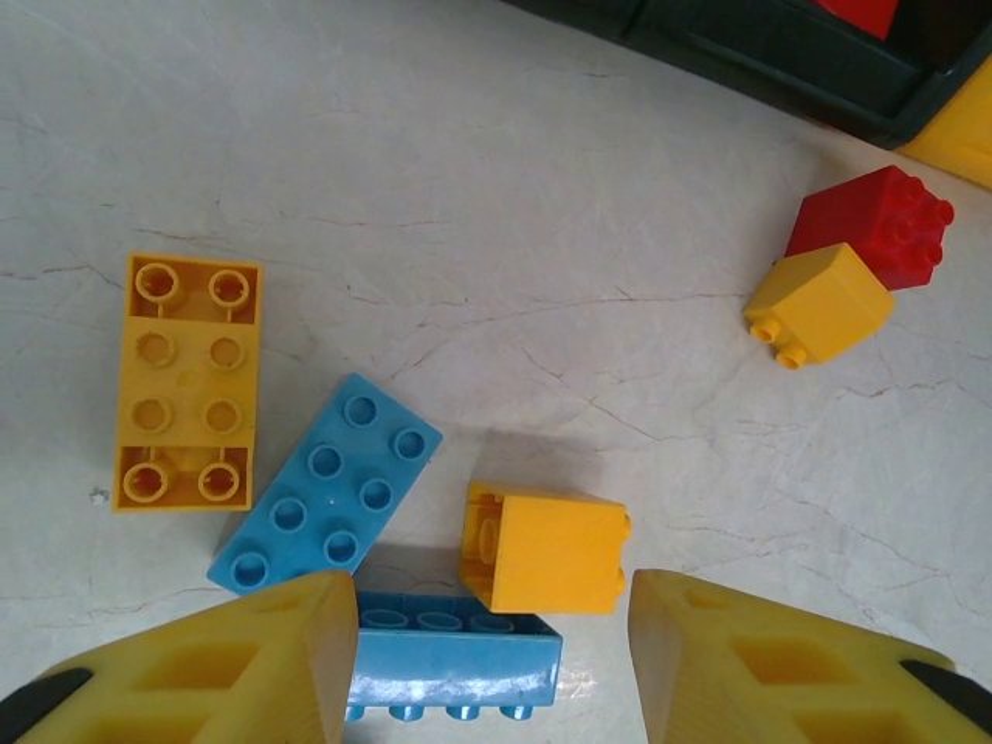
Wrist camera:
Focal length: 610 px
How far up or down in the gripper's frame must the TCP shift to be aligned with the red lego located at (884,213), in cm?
The TCP, moving up or down in the gripper frame to center on the red lego located at (884,213), needs to go 3.1 cm up.
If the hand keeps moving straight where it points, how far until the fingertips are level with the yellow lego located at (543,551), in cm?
6.1 cm from the fingertips.
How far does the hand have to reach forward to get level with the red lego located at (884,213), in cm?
The red lego located at (884,213) is 14.1 cm ahead.
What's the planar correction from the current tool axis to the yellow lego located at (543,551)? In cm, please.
Aligning the claw with the yellow lego located at (543,551) in gripper coordinates takes 1.5 cm right and 4.5 cm down.
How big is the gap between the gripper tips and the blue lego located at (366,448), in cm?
About 8.1 cm.
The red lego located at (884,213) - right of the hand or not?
yes
